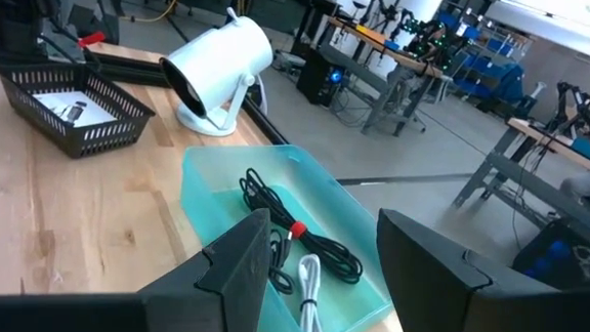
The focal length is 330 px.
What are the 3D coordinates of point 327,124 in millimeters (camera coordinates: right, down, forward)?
(307, -395, 3187)

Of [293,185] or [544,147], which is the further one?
[544,147]

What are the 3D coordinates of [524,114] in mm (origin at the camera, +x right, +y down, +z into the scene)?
(3256, -732, 4663)

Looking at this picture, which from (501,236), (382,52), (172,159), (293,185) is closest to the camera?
(172,159)

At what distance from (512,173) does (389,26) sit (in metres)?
2.050

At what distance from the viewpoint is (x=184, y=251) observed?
1.116 ft

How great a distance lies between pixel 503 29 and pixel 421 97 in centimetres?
226.1

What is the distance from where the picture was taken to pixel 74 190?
0.351 m

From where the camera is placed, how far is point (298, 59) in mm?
3878

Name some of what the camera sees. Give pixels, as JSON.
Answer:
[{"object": "white cord", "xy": [308, 294]}, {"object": "black cable", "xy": [327, 252]}, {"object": "teal bin", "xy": [209, 181]}]

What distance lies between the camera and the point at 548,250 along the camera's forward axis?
6.771 feet

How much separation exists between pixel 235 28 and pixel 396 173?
2558mm

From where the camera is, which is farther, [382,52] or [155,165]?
[382,52]

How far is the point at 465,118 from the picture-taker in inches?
197.94

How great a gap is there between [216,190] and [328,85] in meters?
3.200

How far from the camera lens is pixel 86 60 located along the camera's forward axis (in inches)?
22.62

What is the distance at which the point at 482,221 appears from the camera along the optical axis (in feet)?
9.051

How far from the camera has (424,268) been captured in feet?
0.252
